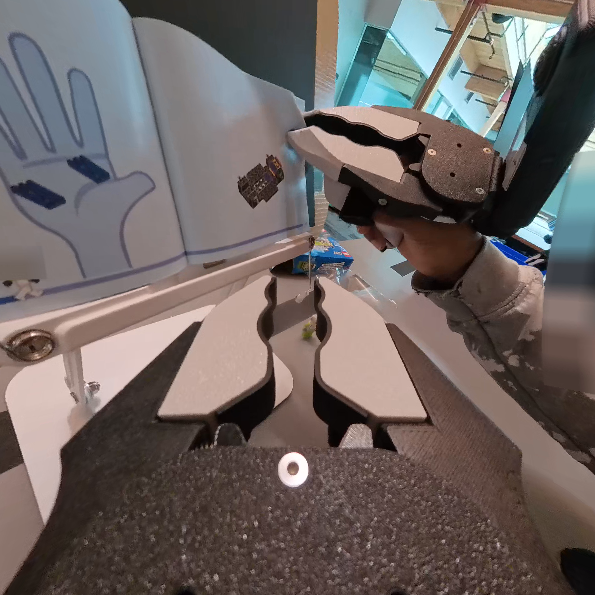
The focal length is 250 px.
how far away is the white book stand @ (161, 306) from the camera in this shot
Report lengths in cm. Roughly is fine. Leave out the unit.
12

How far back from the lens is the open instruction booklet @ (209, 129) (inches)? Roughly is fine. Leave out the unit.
5

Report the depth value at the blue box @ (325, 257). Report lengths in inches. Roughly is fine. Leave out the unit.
20

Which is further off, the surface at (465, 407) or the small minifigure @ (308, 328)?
small minifigure @ (308, 328)

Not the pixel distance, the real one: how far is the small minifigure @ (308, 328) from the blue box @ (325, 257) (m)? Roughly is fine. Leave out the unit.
0.19

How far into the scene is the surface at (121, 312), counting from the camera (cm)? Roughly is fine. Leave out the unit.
10

